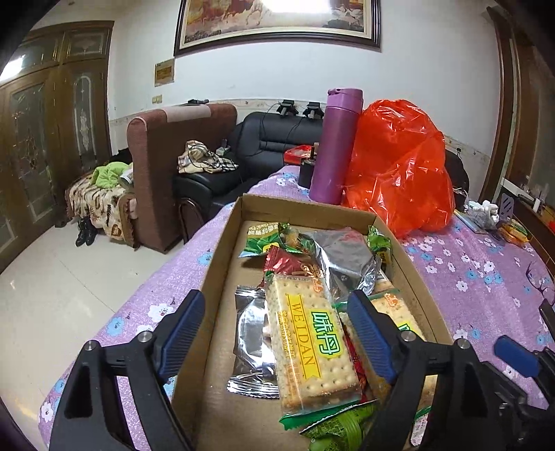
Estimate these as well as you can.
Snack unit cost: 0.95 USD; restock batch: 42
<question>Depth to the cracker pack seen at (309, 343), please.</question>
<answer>Seen from the camera, the cracker pack seen at (309, 343) lies at a depth of 0.116 m.</answer>
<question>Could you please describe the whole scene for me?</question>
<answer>An open cardboard box holding packaged snacks sits on a table with a purple floral tablecloth, next to a purple cylinder and a red plastic bag. Behind the table are a black sofa, a brown upholstered piece of furniture and a framed picture on a white wall. Dark gripper fingers reach in from the bottom of the view, and a wooden door with patterned panels stands at the left.</answer>
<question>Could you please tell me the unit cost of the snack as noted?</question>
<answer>0.95 USD</answer>
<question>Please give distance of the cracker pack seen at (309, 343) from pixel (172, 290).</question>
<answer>In the real scene, the cracker pack seen at (309, 343) and pixel (172, 290) are separated by 0.145 m, point to point.</answer>
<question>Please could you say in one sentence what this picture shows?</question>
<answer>The picture shows a gripper positioned over an open box of packaged snacks on a floral-covered table in a furnished room.</answer>
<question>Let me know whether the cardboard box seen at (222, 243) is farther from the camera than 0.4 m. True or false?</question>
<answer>False</answer>
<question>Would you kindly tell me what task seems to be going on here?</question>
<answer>The gripper seems to be picking up or placing packaged snacks in a box.</answer>
